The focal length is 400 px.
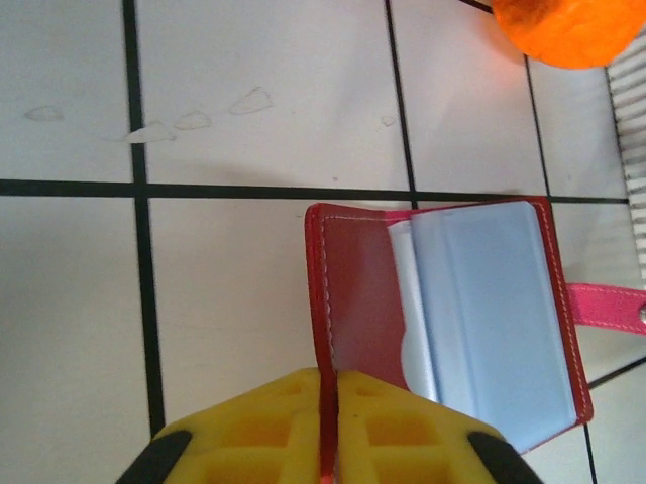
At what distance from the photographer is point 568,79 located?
239 millimetres

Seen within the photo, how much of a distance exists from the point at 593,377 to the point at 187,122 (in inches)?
9.13

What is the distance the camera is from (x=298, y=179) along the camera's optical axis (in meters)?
0.132

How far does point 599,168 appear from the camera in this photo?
244mm

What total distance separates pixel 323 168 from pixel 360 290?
0.044 meters

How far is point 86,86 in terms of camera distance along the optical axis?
0.102 meters

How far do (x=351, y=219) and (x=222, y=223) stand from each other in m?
0.043

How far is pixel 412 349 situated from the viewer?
13.4cm

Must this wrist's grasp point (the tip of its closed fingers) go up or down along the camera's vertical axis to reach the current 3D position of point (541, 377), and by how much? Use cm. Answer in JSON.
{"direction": "down", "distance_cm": 2.0}

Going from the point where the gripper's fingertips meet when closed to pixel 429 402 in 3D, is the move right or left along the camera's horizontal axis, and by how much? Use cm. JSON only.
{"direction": "right", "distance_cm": 1.9}

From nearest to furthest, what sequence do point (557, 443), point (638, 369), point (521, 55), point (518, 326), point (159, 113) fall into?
point (159, 113) → point (518, 326) → point (557, 443) → point (521, 55) → point (638, 369)

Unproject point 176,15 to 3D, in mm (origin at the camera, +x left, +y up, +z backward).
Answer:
(43, 68, -117)

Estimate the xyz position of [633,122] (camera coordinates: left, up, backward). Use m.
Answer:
(-0.200, 0.078, -0.253)

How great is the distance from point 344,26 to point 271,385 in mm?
133

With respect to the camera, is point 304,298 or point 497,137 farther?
point 497,137

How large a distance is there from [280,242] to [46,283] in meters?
0.062

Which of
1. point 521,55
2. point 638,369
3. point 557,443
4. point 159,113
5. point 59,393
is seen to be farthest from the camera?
point 638,369

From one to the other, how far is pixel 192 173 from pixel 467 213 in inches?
4.00

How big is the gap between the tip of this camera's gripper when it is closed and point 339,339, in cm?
2.5

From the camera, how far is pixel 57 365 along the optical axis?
9.1cm

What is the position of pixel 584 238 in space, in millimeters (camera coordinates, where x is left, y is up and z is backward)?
(-150, 3, -224)

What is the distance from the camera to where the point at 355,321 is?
12.2 centimetres

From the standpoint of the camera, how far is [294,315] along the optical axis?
0.408 feet

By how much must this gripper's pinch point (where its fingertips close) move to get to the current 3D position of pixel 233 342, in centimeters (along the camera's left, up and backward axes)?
(2.6, 0.6, -2.0)

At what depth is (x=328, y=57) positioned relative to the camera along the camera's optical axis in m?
0.145

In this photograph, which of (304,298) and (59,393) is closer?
(59,393)
